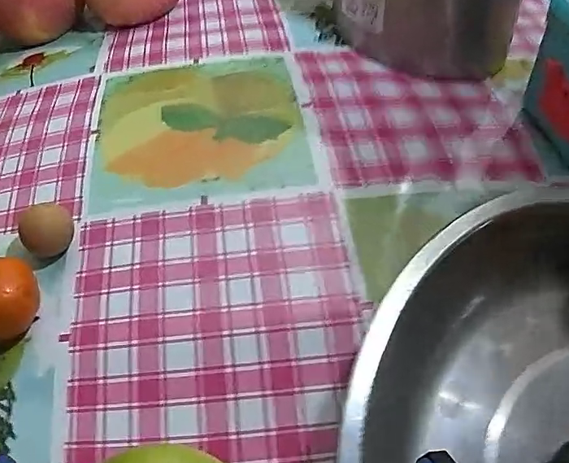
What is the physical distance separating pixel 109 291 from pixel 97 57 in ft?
0.630

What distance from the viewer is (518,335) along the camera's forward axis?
0.194 m

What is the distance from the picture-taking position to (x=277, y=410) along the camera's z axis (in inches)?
6.95

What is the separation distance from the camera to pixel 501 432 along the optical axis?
6.70 inches

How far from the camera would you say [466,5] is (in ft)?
0.850

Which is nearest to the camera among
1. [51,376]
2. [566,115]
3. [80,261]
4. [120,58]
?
[51,376]

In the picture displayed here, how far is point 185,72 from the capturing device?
0.967ft

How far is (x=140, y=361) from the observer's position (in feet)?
0.614

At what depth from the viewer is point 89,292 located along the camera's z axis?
20.7 cm

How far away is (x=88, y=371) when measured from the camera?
18.5cm

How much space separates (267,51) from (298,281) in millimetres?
171

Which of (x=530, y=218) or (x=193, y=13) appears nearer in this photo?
(x=530, y=218)

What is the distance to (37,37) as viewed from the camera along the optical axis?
32.8 centimetres

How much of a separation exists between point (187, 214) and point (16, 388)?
0.111 metres

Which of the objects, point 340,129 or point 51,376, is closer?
point 51,376

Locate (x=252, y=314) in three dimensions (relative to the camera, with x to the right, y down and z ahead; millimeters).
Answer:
(-13, 33, 200)

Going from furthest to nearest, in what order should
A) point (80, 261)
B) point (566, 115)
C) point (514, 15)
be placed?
point (514, 15), point (566, 115), point (80, 261)

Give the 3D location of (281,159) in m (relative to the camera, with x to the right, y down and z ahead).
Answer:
(-0.001, -0.036, 0.249)

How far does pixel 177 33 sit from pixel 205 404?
0.864 feet

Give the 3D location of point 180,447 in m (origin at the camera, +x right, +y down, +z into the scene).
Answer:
(-0.032, 0.067, 0.144)

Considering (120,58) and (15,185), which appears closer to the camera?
(15,185)

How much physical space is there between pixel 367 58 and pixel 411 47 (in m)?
0.033

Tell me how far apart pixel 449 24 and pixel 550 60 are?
64mm
